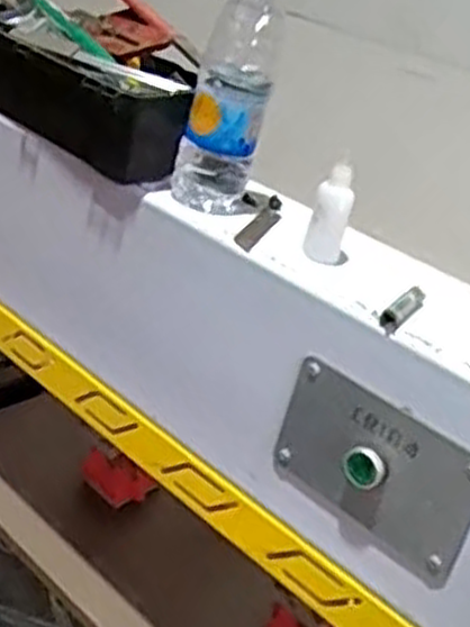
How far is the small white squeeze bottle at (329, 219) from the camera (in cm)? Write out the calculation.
Opposite edges: (345, 160), (318, 263)
Physical size ≈ 8.5 cm
Size in pixels = √((345 - 318)² + (263 - 160)²) = 106 px
Focal length ≈ 860 px
Depth = focal length × physical size / size in pixels = 860 × 8.5 / 106 = 69.0 cm
